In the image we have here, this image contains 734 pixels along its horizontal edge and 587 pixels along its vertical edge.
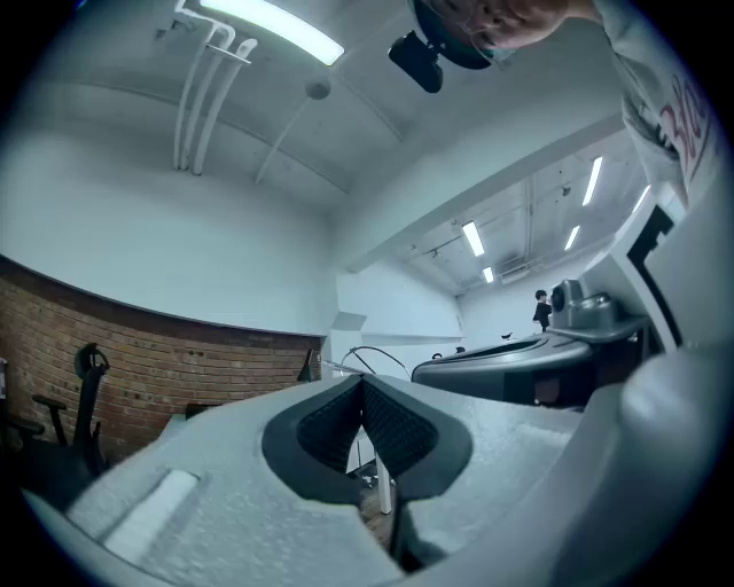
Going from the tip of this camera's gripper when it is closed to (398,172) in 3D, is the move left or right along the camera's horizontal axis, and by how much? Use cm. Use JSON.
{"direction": "right", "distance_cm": 33.1}

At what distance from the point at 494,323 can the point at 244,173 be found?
6704 millimetres

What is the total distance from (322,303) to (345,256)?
1.892ft

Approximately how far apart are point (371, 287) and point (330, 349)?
1168 millimetres

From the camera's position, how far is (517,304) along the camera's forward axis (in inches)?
169.44

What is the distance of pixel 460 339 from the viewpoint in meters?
5.062

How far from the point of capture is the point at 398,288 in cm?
306.2

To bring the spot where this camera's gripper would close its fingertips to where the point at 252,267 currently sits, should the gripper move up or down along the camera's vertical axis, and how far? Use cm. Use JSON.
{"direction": "up", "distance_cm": 26.9}

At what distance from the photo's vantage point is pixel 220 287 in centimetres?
110.3

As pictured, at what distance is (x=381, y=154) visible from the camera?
1.794 meters

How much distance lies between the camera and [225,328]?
3.737 feet

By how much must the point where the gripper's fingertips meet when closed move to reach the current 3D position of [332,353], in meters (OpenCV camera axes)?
(-0.328, 0.531, 1.462)

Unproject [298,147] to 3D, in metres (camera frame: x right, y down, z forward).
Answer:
(-0.767, -1.664, 1.564)

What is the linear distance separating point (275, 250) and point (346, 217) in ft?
3.165

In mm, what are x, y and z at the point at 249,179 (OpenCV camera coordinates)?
(-1340, -1304, 1562)

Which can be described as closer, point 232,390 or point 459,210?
point 232,390

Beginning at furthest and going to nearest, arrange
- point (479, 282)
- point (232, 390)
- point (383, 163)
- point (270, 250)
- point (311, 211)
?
point (479, 282)
point (311, 211)
point (383, 163)
point (270, 250)
point (232, 390)

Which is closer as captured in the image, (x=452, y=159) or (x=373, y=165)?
(x=452, y=159)

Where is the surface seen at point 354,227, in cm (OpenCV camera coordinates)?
(-12.3, -73.5, 188.7)

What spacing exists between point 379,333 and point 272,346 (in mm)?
1333

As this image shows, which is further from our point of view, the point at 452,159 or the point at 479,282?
the point at 479,282

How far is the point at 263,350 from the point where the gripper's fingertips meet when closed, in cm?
154.8

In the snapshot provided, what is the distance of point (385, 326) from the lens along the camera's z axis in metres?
2.408

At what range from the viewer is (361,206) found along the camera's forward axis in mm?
1872

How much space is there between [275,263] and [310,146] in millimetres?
1416

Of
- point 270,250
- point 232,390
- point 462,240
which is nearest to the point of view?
point 232,390

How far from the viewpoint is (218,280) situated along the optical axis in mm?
1102
